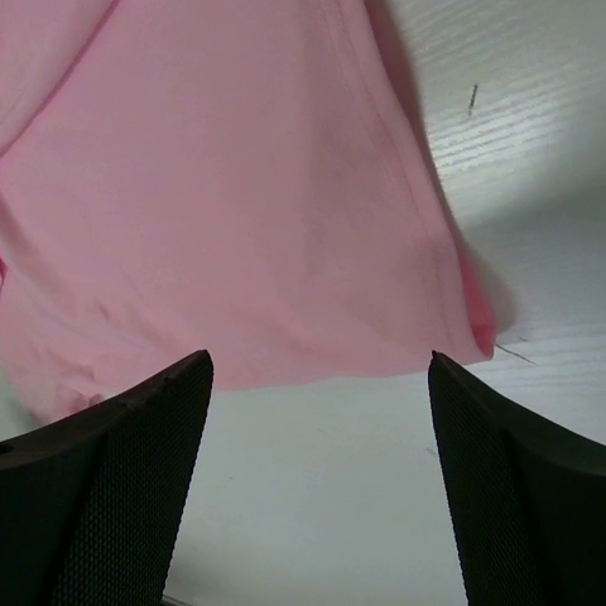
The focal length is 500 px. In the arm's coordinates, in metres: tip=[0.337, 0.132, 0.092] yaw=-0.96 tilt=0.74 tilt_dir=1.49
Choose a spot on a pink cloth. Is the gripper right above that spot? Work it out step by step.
Pink cloth: at (166, 179)
Spot straight below the gripper: (429, 285)
Error right in the picture ≈ -0.157 m
Error up in the picture ≈ 0.027 m
Picture right, in the arm's axes = (cos(yaw), sin(yaw)) = (cos(-0.96), sin(-0.96)) = (0.574, -0.819)
Picture up, in the arm's axes = (-sin(yaw), cos(yaw)) = (0.819, 0.574)
Move = error right × picture right + error up × picture up = -0.157 × (0.574, -0.819) + 0.027 × (0.819, 0.574) = (-0.068, 0.144) m
Goal = tip + move = (0.337, 0.132) + (-0.068, 0.144) = (0.269, 0.276) m
Length of the move = √((-0.068)² + 0.144²) = 0.159 m
Lined up (within 0.02 m)? 0.159 ≥ 0.02, so no
